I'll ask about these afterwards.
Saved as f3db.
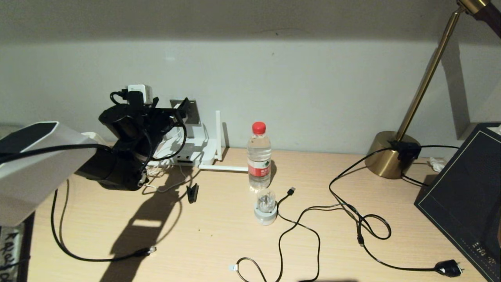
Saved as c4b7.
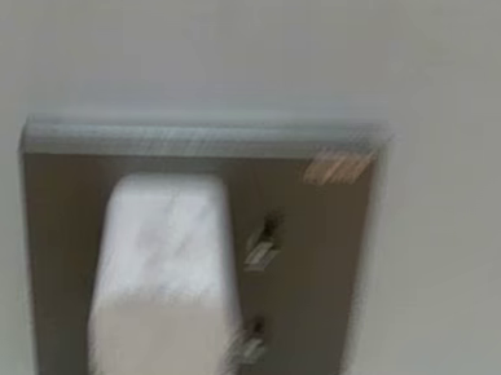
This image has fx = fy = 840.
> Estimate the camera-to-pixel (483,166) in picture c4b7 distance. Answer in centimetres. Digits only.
22.5
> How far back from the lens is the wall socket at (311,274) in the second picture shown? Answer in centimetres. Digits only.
22.8
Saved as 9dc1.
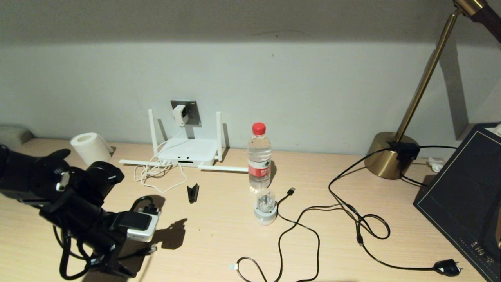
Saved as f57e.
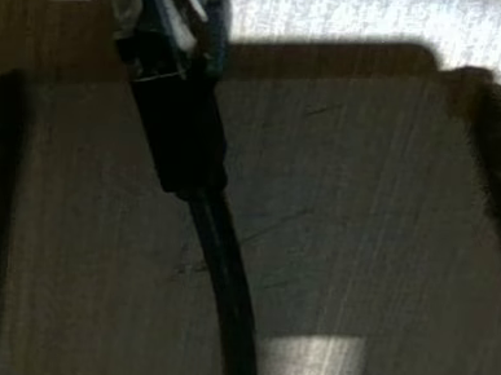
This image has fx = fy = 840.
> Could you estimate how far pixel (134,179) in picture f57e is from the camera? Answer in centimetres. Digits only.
14.4
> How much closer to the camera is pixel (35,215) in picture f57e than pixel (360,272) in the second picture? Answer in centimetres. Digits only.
8.4
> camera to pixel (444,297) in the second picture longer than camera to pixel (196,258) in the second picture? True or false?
True.
